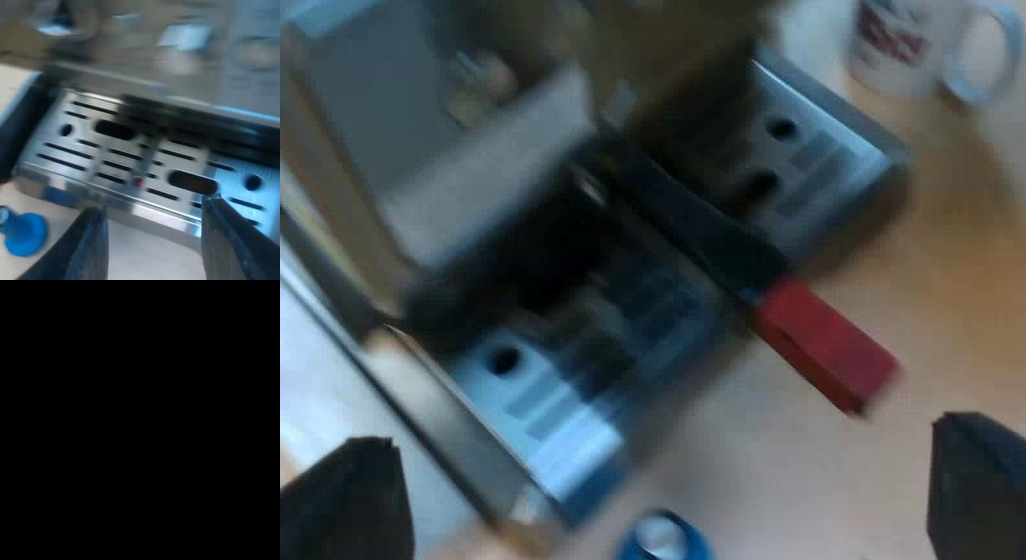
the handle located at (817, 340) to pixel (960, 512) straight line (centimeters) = 15
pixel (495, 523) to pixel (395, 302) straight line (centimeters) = 19
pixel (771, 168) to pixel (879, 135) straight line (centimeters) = 7
